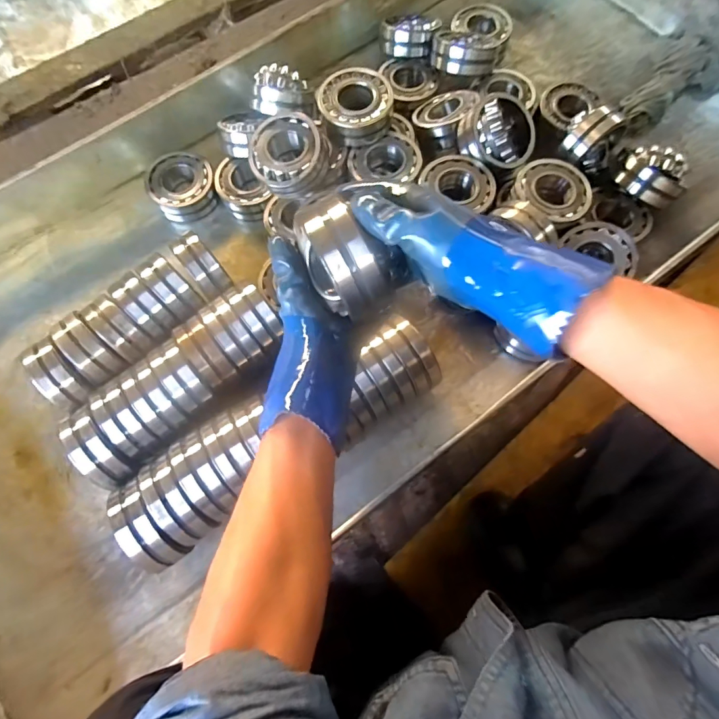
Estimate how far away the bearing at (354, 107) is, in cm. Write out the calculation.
Endpoints: (353, 67), (353, 147)
True size ≈ 13.0 cm
Size in the image = 147 - 67 = 80 px
Focal length ≈ 420 px
Depth = focal length × true size / size in the image = 420 × 13.0 / 80 = 68.2 cm
